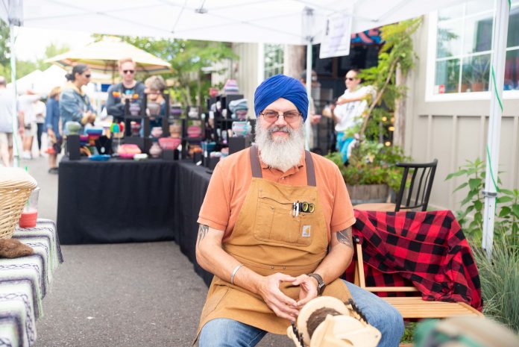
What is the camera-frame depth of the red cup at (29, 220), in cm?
235.2
